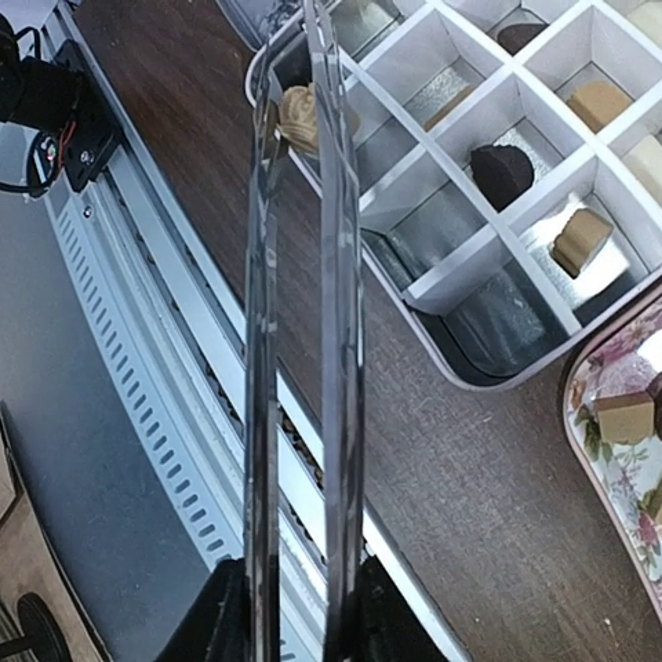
Judging by the camera image, is 'the gripper is not to the left of the dark chocolate at (x=501, y=168)' true or false? false
Seen from the camera, would moving leftward make the gripper's sideways miss of the dark chocolate at (x=501, y=168) worse? yes
